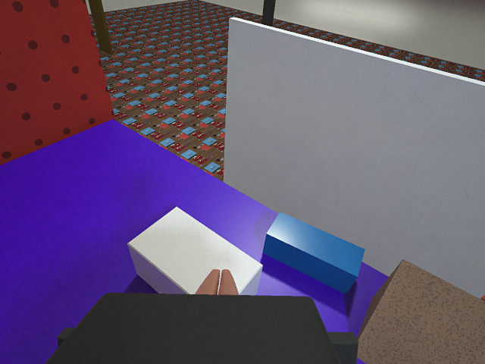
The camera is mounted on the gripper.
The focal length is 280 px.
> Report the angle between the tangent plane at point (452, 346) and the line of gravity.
41 degrees
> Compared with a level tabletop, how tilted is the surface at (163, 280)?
90 degrees
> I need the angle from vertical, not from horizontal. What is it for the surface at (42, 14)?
0 degrees
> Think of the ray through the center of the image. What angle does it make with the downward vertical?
48 degrees
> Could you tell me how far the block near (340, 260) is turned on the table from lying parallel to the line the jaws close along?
29 degrees
